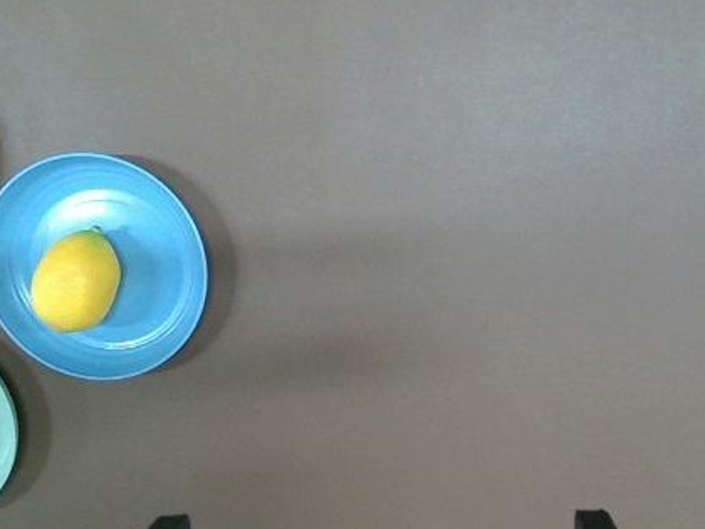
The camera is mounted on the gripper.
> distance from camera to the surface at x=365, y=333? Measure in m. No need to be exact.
0.59 meters
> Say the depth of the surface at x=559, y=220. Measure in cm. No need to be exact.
55 centimeters
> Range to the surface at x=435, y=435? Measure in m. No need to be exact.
0.60 meters
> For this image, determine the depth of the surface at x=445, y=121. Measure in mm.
552 millimeters
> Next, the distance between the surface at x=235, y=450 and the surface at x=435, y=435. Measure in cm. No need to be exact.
19 centimeters
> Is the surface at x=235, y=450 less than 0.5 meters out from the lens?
No
